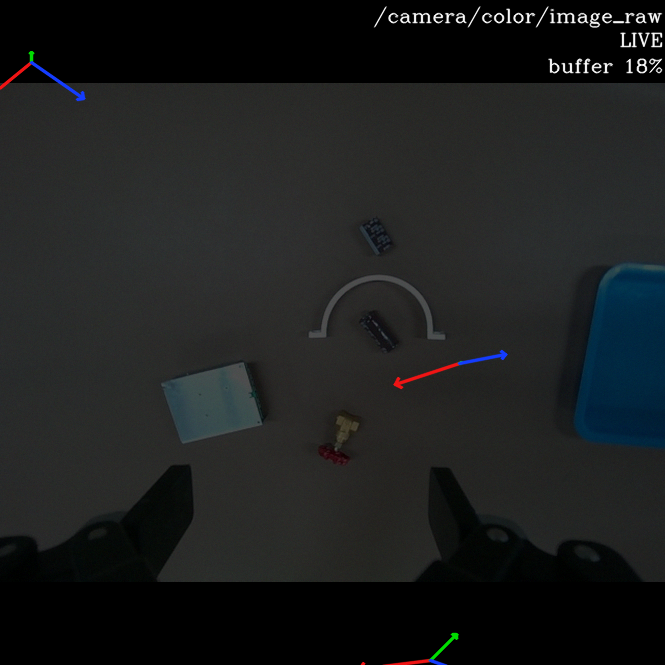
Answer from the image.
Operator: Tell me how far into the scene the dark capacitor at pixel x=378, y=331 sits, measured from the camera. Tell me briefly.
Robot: 23.0 inches.
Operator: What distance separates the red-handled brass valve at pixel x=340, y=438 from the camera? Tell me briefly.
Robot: About 23.9 inches.
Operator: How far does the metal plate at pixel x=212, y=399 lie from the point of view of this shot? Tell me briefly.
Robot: The camera is 23.4 inches from the metal plate at pixel x=212, y=399.
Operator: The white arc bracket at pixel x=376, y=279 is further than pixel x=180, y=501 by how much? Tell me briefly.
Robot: 17.2 inches behind.
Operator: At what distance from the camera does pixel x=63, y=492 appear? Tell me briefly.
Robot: About 26.2 inches.
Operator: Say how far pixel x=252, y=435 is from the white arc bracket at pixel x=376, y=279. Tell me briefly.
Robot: Roughly 12.3 inches.
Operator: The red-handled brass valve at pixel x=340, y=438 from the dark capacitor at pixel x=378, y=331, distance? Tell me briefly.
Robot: Looks like 6.8 inches.
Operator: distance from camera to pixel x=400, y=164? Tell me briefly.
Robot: The depth is 22.4 inches.
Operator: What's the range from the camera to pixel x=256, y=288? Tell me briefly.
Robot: Its depth is about 23.7 inches.
